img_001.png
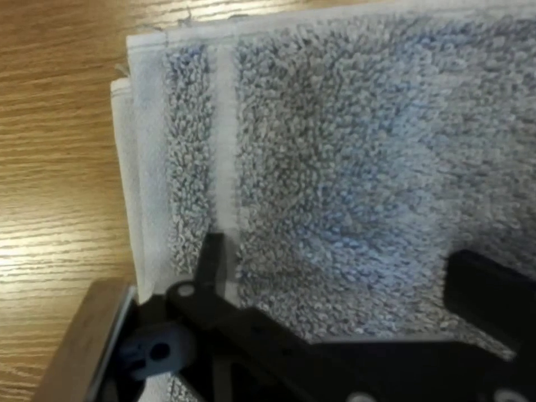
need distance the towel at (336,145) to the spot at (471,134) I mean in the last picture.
4.7cm

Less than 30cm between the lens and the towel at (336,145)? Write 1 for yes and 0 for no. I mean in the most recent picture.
1

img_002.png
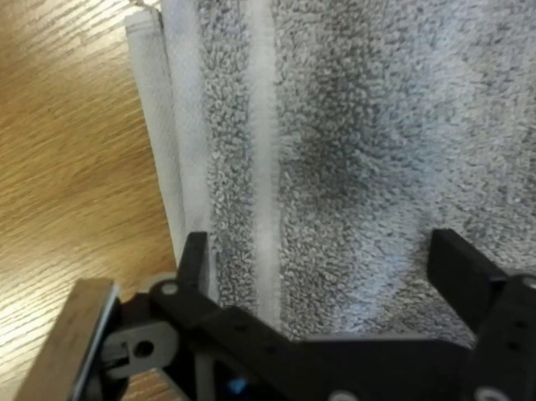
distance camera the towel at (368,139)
15.7cm

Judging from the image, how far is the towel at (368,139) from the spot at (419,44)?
3.7cm

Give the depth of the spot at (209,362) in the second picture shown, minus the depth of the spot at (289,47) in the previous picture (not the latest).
-5.7cm

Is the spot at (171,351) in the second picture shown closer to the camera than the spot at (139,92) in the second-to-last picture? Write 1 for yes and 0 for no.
1

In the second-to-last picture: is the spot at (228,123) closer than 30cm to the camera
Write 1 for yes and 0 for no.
1

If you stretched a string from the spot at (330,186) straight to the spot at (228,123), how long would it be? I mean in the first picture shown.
4.6cm

